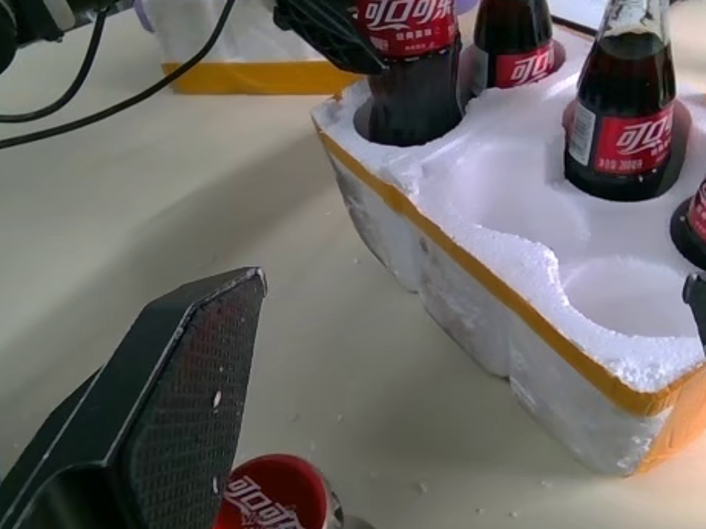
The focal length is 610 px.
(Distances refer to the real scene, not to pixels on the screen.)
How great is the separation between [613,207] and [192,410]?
0.897 ft

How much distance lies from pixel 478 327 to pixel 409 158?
91 millimetres

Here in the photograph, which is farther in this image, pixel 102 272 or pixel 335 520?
pixel 102 272

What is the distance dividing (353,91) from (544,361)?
7.52 inches

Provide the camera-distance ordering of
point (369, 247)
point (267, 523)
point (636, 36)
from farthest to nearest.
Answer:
1. point (369, 247)
2. point (636, 36)
3. point (267, 523)

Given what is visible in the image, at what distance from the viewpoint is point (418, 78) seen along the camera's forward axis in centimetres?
30.3

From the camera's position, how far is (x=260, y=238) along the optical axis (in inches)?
16.82

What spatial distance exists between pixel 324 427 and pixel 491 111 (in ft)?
0.624

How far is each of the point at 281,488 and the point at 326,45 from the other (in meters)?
0.242

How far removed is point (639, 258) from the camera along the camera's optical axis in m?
0.270

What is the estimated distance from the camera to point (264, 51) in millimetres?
522

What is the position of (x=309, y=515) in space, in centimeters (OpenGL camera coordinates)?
(-0.9, -5.1, -12.4)

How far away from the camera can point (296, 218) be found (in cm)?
43.4

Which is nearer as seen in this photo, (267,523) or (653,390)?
(267,523)

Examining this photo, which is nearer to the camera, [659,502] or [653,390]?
[653,390]

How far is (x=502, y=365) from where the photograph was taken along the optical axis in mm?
293

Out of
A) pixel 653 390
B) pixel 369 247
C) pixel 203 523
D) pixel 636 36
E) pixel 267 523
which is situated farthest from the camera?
pixel 369 247

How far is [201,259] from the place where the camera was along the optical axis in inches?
16.70

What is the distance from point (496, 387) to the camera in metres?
0.313

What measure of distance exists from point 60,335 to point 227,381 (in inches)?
14.32

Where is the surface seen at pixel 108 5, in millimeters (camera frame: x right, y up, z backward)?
(-136, 144, -340)

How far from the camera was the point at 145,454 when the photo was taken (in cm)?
6.2

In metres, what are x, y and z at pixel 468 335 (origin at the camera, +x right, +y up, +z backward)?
(0.059, -0.036, -0.308)
